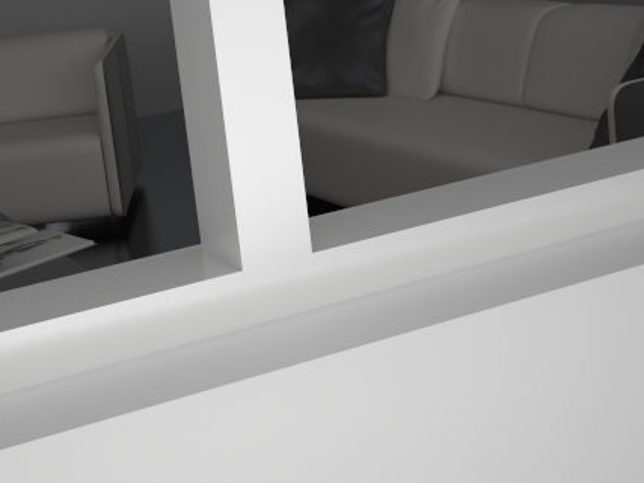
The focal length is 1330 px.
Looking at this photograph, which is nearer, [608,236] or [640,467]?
[608,236]

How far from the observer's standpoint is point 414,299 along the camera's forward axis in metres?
1.41

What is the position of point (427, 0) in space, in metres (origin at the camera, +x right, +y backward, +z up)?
(0.41, -5.07, 0.92)

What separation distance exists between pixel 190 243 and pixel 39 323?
3544mm

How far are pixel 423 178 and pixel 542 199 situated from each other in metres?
2.76

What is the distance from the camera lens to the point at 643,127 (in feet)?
11.4

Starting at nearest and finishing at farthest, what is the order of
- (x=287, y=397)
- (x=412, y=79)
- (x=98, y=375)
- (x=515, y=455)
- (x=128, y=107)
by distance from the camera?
(x=98, y=375) → (x=287, y=397) → (x=515, y=455) → (x=412, y=79) → (x=128, y=107)

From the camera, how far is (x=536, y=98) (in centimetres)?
459

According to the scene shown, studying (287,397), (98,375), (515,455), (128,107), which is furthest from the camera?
(128,107)

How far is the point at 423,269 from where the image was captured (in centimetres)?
147

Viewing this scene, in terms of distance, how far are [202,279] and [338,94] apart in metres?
3.86

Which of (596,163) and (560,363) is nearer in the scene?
(596,163)

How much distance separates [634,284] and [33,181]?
3.35 meters

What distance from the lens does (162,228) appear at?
16.6ft

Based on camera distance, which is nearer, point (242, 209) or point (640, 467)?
point (242, 209)

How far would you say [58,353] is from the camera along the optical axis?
1291mm

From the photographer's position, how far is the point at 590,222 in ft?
5.12

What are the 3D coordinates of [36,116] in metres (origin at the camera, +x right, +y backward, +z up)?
(-1.19, -5.48, 0.52)

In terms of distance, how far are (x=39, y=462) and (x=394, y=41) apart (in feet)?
12.2

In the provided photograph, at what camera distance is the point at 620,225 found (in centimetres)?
158

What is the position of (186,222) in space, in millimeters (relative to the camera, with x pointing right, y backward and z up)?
(-520, -5090, 73)

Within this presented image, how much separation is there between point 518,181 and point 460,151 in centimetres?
255

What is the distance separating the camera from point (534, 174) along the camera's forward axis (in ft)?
5.28
